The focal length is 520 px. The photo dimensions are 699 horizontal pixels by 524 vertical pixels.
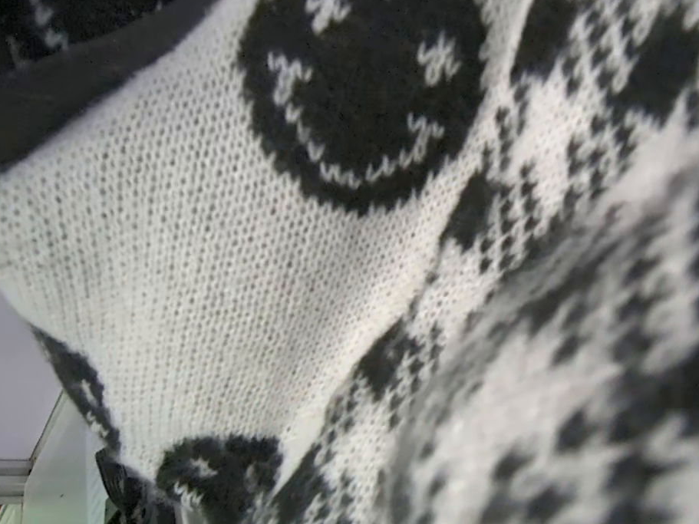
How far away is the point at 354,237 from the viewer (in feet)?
0.506

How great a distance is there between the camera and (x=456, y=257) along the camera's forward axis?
0.431 ft

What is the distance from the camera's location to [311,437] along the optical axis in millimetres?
151

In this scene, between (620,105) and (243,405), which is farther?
(243,405)

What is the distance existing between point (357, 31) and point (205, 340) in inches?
3.76

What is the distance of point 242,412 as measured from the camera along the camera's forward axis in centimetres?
17.1

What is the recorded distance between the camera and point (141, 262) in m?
0.171

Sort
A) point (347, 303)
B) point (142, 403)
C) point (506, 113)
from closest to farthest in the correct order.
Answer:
point (506, 113) → point (347, 303) → point (142, 403)

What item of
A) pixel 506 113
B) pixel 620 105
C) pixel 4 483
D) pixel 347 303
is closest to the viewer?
pixel 620 105

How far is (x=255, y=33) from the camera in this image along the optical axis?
16.3cm

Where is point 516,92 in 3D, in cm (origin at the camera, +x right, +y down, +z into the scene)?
(4.3, -4.1, 12.8)

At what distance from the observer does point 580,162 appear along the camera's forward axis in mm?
108

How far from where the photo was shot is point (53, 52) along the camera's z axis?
17.5 cm

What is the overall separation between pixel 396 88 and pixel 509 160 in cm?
4.0

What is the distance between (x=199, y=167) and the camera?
0.536 feet

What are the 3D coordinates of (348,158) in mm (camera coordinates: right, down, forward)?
(1, -27, 153)

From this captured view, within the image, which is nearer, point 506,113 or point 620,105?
point 620,105

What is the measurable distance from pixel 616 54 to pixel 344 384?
106 mm

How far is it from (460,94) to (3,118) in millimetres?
119

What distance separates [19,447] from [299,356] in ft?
2.055

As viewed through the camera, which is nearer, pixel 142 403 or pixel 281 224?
pixel 281 224

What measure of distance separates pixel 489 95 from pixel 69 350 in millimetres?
152

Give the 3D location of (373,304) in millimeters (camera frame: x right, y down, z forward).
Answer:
(8, 12, 152)
